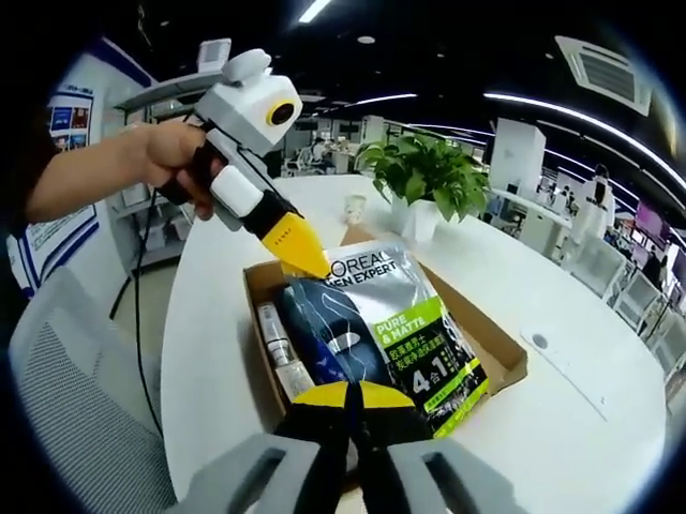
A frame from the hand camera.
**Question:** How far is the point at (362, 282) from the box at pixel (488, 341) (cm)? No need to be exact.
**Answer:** 26 cm

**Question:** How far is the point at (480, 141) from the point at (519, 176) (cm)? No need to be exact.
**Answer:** 165 cm

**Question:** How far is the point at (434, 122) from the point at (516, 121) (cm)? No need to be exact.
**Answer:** 239 cm

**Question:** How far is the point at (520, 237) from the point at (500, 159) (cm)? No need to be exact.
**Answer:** 292 cm

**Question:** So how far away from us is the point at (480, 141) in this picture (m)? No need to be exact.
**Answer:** 4.53 m

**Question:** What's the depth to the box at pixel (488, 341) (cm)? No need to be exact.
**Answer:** 29 cm

